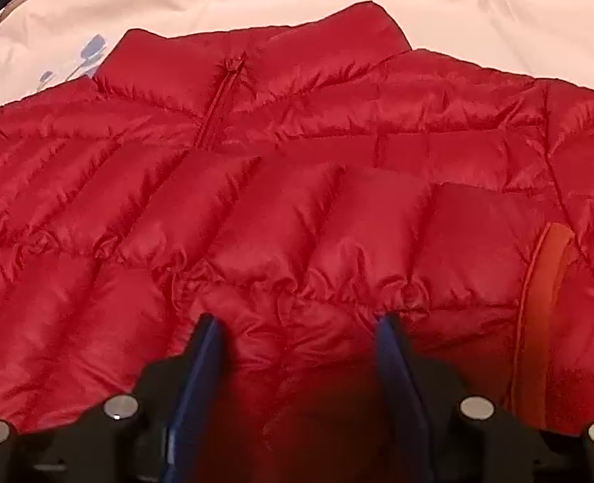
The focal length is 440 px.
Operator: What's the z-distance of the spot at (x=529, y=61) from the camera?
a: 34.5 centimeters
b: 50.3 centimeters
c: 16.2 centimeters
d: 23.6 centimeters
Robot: d
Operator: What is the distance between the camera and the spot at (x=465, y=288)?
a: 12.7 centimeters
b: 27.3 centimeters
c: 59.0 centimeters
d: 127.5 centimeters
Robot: a
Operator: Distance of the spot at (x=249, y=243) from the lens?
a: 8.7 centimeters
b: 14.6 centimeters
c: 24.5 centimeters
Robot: b
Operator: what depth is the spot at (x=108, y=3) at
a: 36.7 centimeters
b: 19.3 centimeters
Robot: a
